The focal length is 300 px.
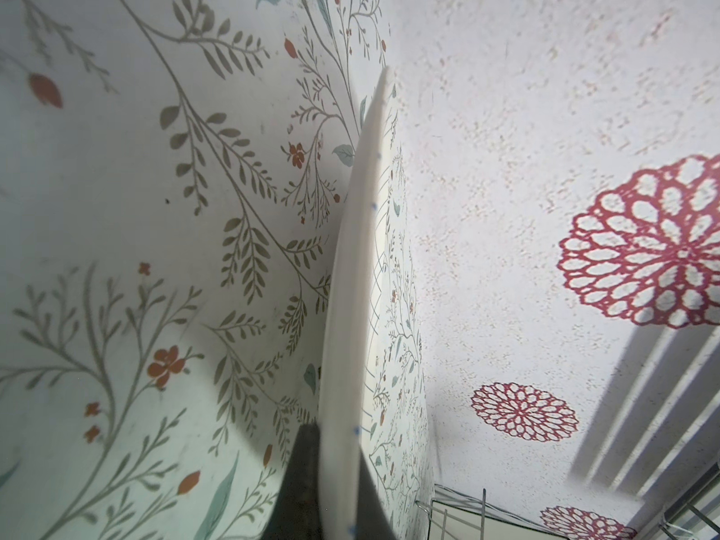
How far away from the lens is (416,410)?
1.719 ft

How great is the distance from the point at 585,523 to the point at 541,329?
587mm

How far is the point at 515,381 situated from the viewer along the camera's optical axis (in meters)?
0.573

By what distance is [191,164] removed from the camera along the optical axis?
0.102 meters

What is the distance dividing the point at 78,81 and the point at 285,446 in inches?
6.90

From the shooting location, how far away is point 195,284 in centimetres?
10.8

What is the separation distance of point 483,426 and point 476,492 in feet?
1.099

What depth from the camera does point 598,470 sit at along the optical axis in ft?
2.079

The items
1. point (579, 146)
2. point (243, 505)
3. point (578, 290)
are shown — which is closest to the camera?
point (243, 505)

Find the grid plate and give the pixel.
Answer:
(347, 304)

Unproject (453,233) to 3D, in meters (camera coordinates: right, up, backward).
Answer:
(0.124, 0.047, -0.433)

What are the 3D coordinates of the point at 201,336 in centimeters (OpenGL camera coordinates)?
(-6.2, -2.4, -11.2)

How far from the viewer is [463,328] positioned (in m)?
0.536

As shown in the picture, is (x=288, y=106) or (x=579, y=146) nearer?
(x=288, y=106)

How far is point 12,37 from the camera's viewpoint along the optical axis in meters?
0.058

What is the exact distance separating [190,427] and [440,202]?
1.222 ft

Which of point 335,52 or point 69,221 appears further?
point 335,52

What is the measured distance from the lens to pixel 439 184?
397 mm
